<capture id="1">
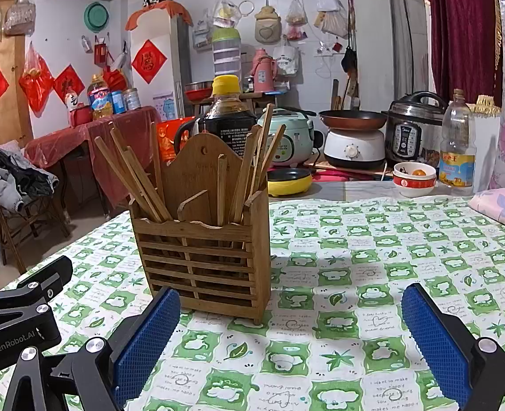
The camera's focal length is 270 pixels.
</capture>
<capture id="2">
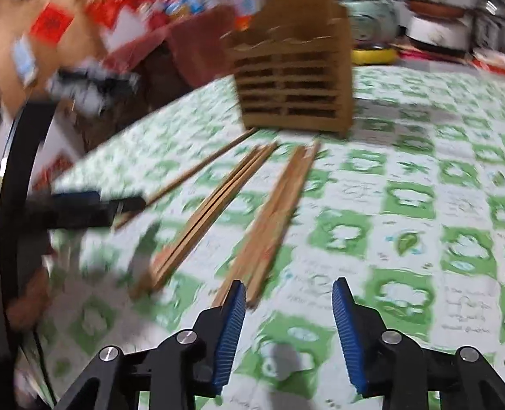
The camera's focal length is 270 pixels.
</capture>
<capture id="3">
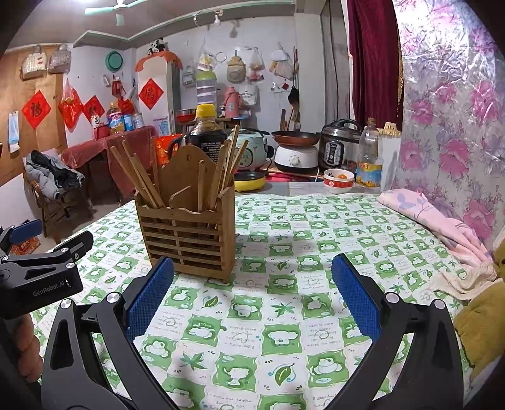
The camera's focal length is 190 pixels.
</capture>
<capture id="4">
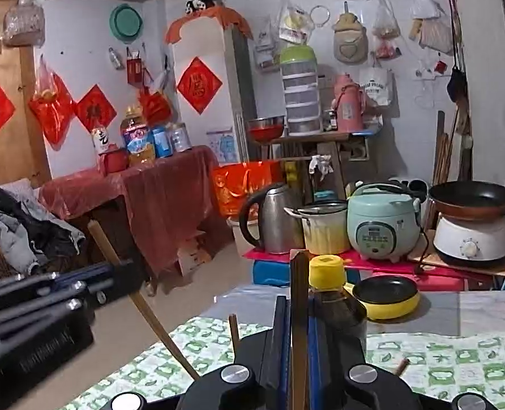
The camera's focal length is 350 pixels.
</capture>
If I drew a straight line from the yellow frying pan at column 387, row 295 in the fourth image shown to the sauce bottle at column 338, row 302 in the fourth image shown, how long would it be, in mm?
439

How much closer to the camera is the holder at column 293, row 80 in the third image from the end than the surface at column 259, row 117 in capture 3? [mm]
2060

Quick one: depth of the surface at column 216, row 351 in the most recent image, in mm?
634

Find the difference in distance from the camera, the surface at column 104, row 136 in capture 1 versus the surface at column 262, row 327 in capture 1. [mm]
1315

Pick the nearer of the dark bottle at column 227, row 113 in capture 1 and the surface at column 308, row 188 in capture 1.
dark bottle at column 227, row 113 in capture 1

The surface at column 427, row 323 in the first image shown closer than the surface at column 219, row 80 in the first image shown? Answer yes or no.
yes

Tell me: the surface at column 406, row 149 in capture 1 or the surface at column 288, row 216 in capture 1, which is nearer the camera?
surface at column 288, row 216 in capture 1

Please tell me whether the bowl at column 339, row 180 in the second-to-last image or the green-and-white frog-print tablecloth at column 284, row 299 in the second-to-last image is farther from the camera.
bowl

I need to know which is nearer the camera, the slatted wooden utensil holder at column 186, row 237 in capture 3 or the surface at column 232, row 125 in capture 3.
slatted wooden utensil holder at column 186, row 237 in capture 3

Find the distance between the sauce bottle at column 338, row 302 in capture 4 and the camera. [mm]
303

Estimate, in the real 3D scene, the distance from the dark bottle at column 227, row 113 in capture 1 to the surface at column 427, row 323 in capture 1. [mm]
292

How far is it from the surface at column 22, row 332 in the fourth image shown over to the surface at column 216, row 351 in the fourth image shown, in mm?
590

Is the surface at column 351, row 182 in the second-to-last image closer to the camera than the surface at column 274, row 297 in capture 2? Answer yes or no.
no

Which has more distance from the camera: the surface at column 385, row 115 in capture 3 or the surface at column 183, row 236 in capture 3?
surface at column 385, row 115 in capture 3

